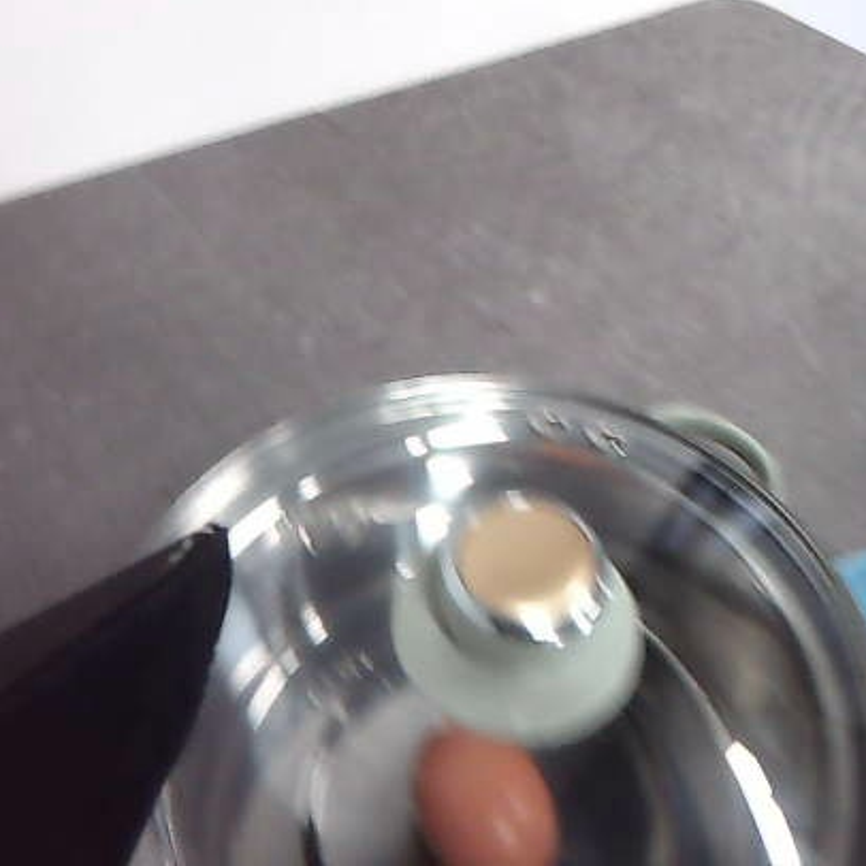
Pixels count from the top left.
| the green knob at <515, 608> left or right of hand | left |
| fingertip distance (the lid at <715, 694>) | 274 millimetres |
| wrist-cam vertical offset from the gripper's centerline to the brownish egg at <487, 805> | down by 179 millimetres |
| the brownish egg at <487, 805> L-R distance from jaws | left by 24 millimetres |
| camera range to the green knob at <515, 608> | 252 millimetres |
